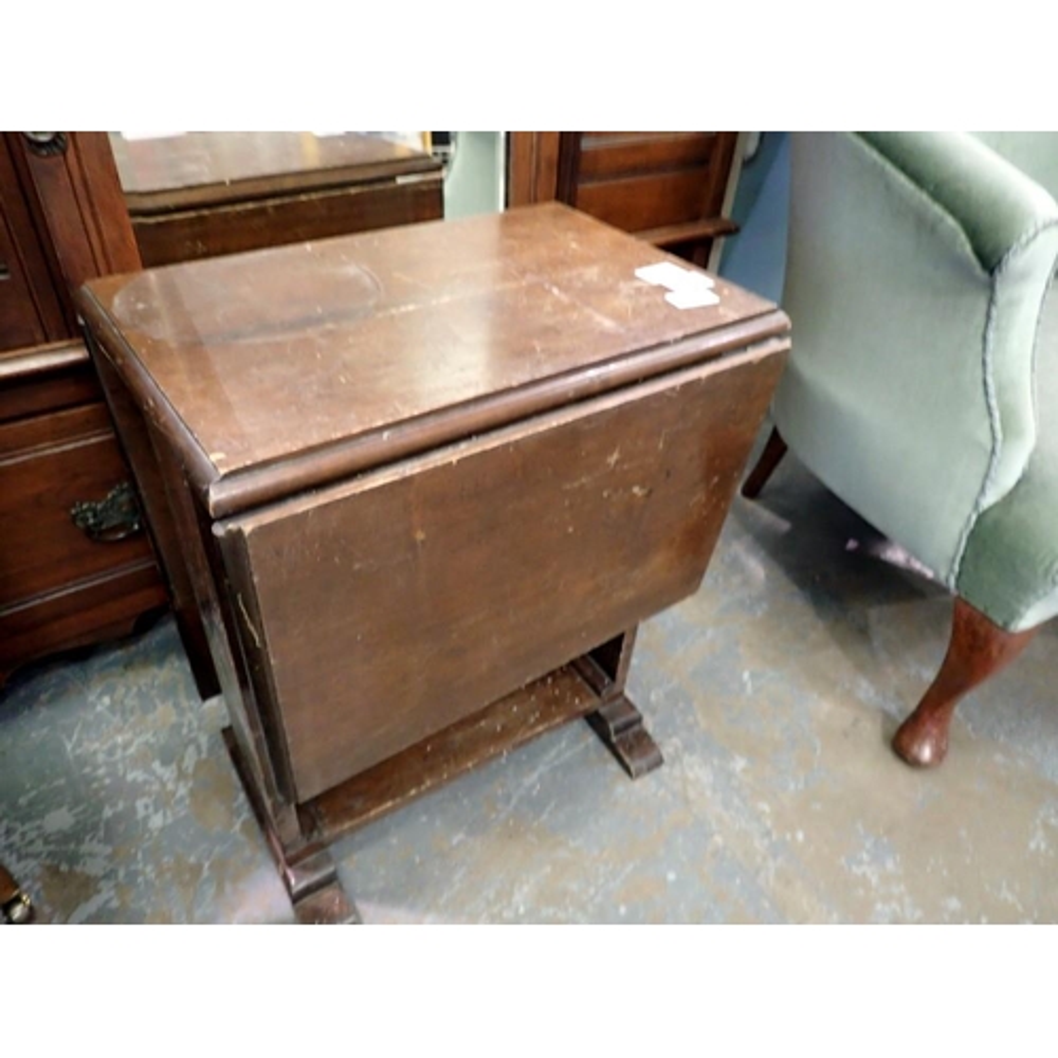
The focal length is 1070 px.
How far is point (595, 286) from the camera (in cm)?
105.4
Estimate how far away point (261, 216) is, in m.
1.280
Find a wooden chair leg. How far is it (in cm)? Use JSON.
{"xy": [955, 682], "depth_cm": 133.5}
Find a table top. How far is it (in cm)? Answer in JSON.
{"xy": [398, 337], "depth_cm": 95.6}
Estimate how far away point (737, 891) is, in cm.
125.5
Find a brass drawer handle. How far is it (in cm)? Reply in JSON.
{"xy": [108, 515], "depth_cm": 129.4}
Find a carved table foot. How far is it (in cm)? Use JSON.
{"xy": [301, 866], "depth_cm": 119.5}
